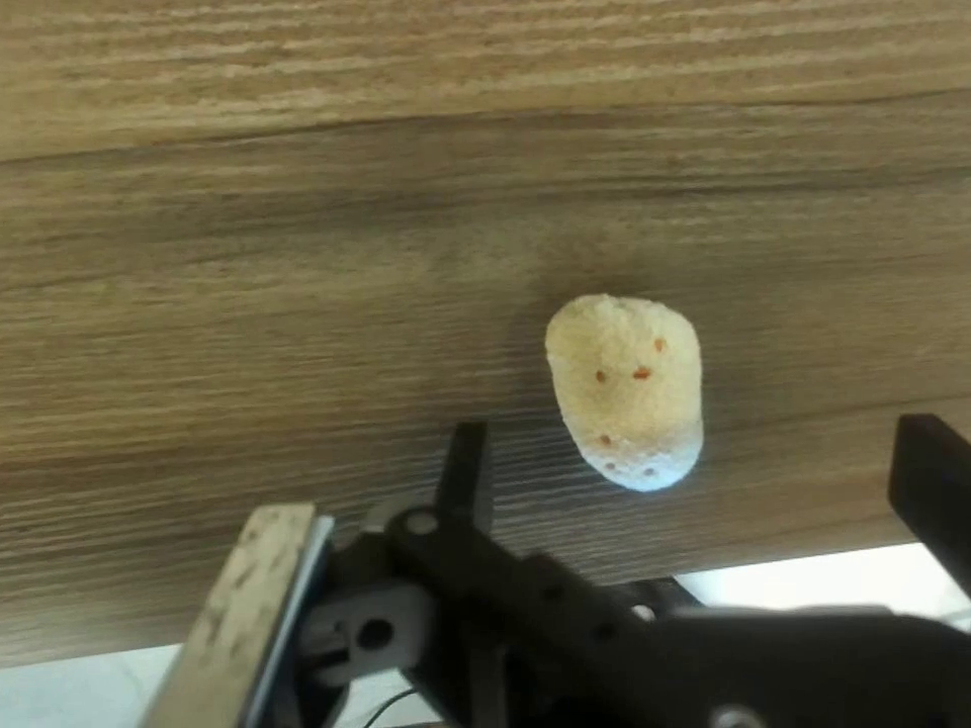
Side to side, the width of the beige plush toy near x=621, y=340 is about 3.6 cm.
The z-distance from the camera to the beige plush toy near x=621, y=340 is 17.7 cm.
